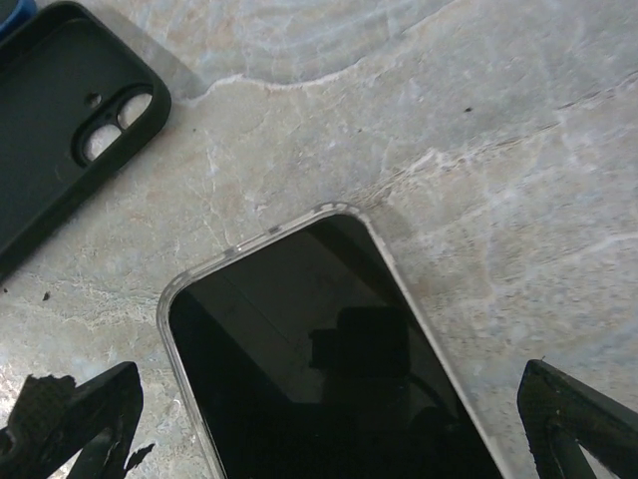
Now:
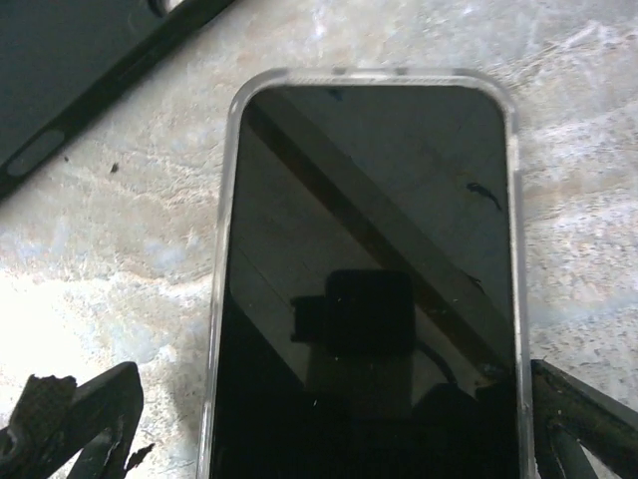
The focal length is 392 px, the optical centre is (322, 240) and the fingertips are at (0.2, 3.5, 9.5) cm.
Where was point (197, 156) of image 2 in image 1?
[115, 282]
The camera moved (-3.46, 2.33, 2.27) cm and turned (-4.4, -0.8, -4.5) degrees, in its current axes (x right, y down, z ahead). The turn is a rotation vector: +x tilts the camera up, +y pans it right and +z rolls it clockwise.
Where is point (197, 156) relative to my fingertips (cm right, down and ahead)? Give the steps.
In image 1: (115, 282)
Lens distortion: small
Corrected for the turn = (115, 282) rotated by (4.4, 0.8, 4.5) degrees = (121, 236)
Shift in y = 236 - 156 = 80 px
Pixels from centre = 236 - 240 = -4 px
Depth = (focal length · move down - pixels from centre · move ahead) / shift = (392 · 2.33 - (-4) · 2.27) / 80 = (913.36 - (-9.08)) / 80 = 922.44 / 80 = 11.5 cm
Right of the camera = (x - centre x) · depth / focal length = (197 - 322) · 11.5 / 392 = -3.7 cm
Down from the camera = (y - centre y) · depth / focal length = (156 - 240) · 11.5 / 392 = -2.5 cm
Offset = (right, down, depth) - fingertips = (-3.7, -2.5, 11.5) - (0.2, 3.5, 9.5) = (-3.9, -6.0, 2.0) cm
Would closing now pinch that exact spot? no
